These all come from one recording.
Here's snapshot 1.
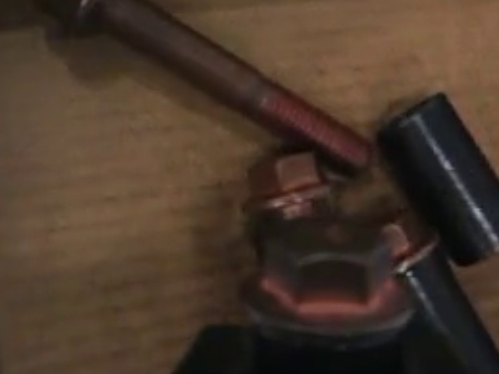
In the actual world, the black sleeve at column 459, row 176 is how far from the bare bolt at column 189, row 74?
About 56 millimeters apart.
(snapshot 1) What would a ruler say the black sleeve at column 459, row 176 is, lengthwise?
34 millimeters.
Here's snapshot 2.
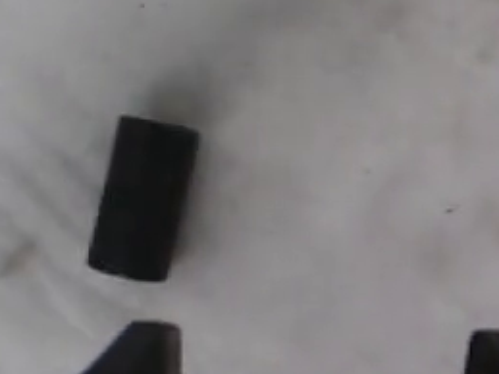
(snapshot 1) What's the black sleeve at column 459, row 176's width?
Just about 17 millimeters.
